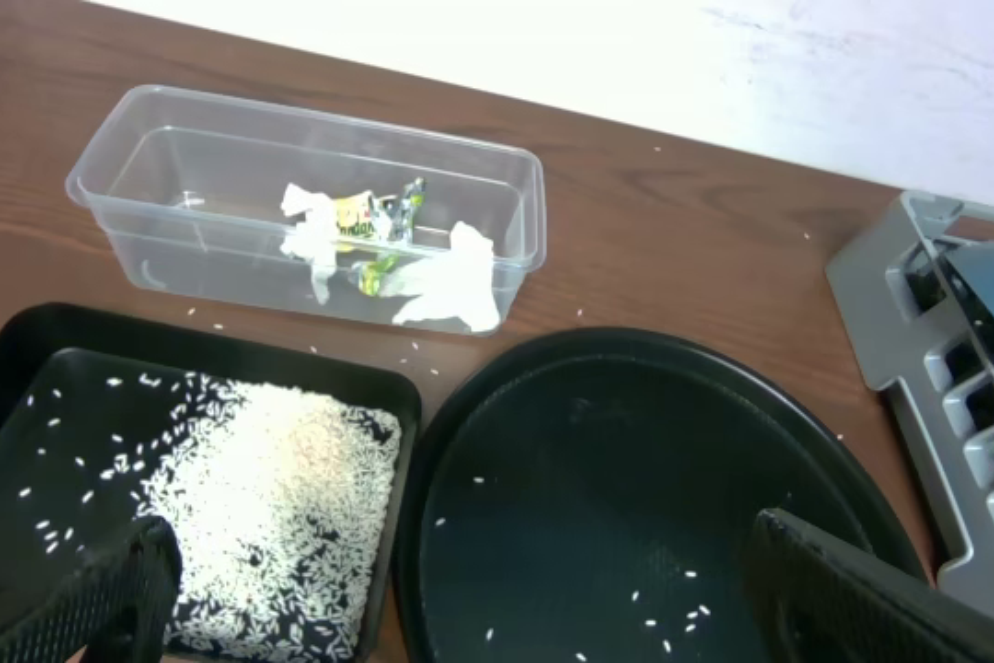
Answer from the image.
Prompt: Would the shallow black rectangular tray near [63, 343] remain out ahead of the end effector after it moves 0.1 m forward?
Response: Yes.

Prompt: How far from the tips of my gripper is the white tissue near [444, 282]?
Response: 0.350 m.

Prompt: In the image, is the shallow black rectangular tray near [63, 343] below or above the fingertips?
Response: Above.

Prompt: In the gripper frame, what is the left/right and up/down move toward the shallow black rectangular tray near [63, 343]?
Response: Left 0.275 m and down 0.114 m.

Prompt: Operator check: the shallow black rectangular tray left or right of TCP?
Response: Left.

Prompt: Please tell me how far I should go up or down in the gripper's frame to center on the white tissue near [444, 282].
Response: Down 0.087 m.

